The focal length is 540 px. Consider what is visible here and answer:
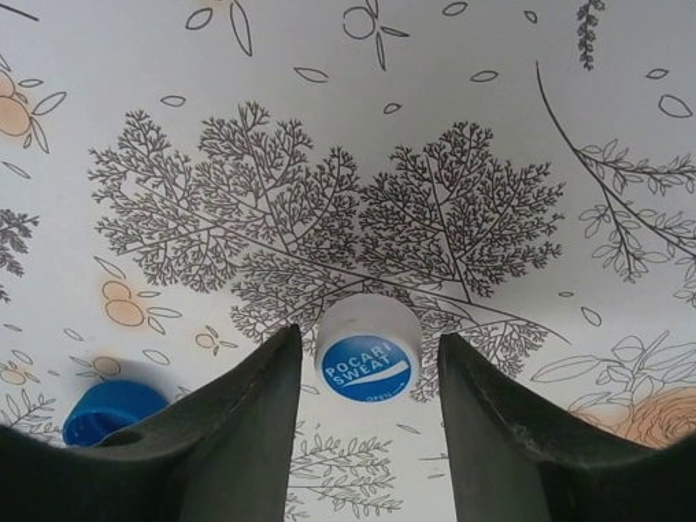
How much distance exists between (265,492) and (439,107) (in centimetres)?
8.9

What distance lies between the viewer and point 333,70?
12.1cm

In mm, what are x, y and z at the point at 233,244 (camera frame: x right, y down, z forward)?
(-31, -4, 146)

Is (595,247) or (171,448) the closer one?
(171,448)

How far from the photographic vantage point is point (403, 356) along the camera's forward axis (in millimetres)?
141

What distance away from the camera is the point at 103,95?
12.8 centimetres

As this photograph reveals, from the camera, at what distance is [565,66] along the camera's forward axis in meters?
0.115

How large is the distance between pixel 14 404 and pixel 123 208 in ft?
0.310

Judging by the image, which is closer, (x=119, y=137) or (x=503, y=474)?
(x=503, y=474)

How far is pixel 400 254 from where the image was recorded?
14.3 centimetres

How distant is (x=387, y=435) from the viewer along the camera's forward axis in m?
0.181

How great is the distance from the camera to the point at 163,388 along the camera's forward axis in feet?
0.581

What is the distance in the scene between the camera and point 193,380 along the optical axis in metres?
0.174

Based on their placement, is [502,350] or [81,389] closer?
[502,350]

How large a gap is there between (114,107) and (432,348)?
0.106 metres

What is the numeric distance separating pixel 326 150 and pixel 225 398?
0.064 m

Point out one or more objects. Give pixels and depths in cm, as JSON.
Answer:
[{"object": "blue cap", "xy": [113, 411], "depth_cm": 16.4}]

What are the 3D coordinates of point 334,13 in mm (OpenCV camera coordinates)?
(-3, -52, 114)
